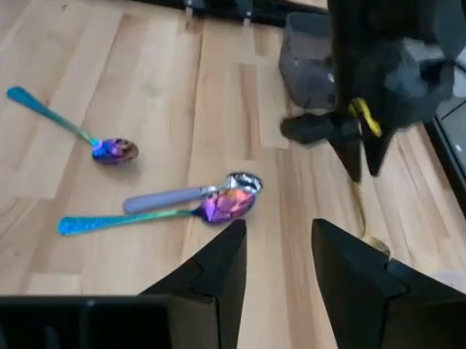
Input: How far in the gripper's pointing direction does the shiny silver spoon at column 244, row 180 lie beyond the fingertips? I need it in metres. Return JSON.
Output: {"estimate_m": 0.267}
Input: Relative to my fingertips, how far to the side is the shiny silver spoon at column 244, row 180? I need it in metres. Return JSON. Positive means right.
Output: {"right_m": -0.023}
